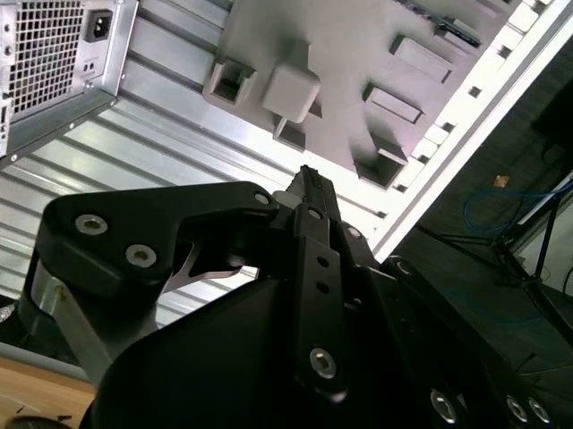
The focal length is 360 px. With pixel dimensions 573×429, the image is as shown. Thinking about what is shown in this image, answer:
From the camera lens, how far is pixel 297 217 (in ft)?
0.39

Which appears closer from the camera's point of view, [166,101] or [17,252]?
[166,101]

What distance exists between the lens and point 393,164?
13.68 inches

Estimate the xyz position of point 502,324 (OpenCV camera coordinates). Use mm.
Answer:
(1018, 532, 1644)

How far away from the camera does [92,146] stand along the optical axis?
386mm

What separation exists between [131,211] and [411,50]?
0.985ft

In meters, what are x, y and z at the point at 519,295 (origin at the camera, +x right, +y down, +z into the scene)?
(1.027, 0.368, 1.538)

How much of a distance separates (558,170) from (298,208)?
1465 mm

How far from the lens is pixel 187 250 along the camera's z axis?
0.329ft

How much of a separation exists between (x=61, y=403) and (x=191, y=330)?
1.04 m

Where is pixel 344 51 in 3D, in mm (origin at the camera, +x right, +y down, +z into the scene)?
(53, -145, 319)

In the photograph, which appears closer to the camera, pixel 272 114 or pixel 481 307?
pixel 272 114

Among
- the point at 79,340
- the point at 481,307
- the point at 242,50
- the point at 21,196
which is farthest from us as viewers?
the point at 481,307

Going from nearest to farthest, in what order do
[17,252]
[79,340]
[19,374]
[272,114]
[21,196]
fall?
[79,340]
[272,114]
[21,196]
[17,252]
[19,374]

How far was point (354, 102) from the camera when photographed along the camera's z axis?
34.2 centimetres

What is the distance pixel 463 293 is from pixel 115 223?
171.4 cm

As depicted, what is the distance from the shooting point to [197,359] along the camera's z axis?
0.06 m

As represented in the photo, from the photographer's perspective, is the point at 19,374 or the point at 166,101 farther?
the point at 19,374

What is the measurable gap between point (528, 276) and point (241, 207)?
1.25 metres

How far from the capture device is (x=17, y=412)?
35.08 inches

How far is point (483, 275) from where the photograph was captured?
4.873ft

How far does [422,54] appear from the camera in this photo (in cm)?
30.7

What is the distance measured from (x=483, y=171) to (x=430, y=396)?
1378 millimetres
